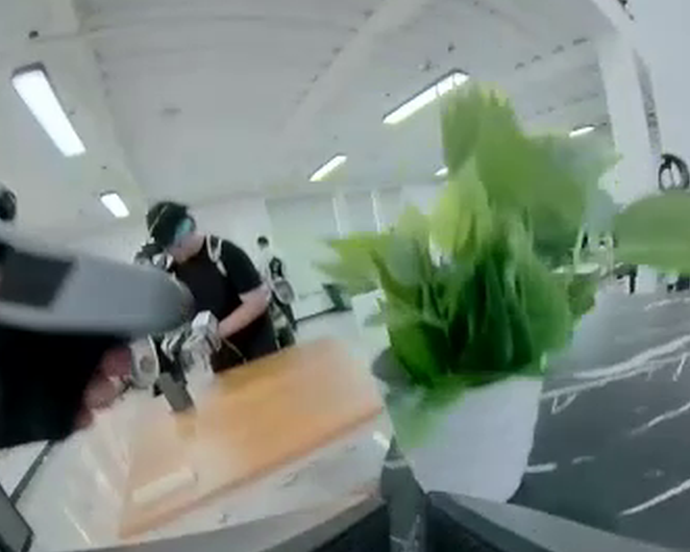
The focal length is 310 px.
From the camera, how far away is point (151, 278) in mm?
127

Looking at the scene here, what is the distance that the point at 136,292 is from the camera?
121 millimetres

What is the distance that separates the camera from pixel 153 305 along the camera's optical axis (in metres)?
0.12

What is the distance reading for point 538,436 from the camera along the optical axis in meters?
0.20

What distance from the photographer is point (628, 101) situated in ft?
5.82

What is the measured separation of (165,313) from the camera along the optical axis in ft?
0.42

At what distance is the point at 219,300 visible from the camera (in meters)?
1.53

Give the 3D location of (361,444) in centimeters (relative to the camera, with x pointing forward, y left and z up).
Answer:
(75.6, -3.1, -44.3)

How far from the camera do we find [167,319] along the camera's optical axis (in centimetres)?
13.0

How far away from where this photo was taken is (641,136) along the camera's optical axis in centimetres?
175.6
